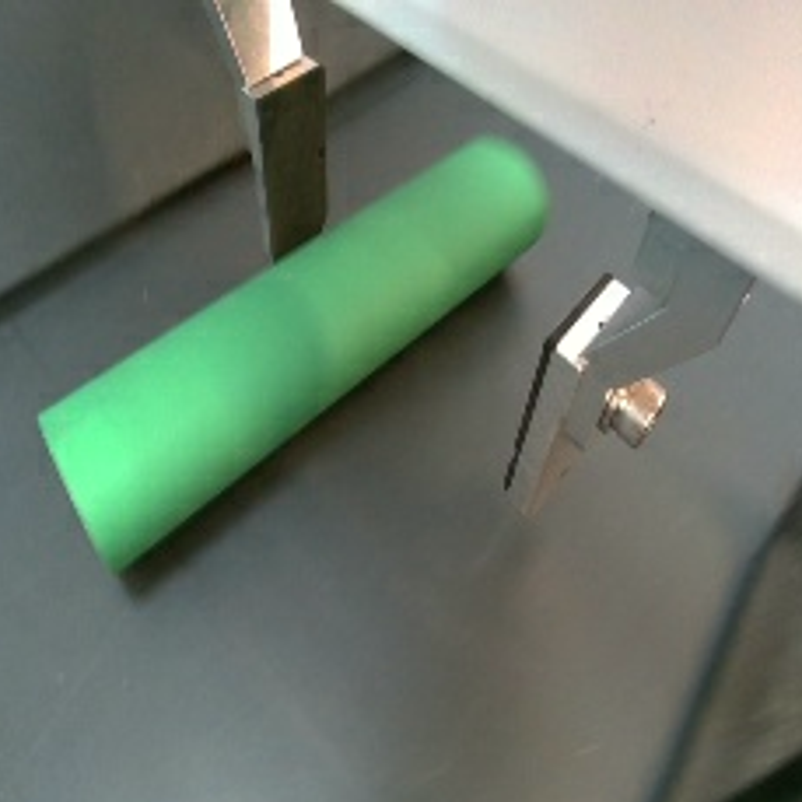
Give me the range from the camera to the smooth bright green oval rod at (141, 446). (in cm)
12.3 centimeters

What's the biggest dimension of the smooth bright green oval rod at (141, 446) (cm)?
15.0 centimeters

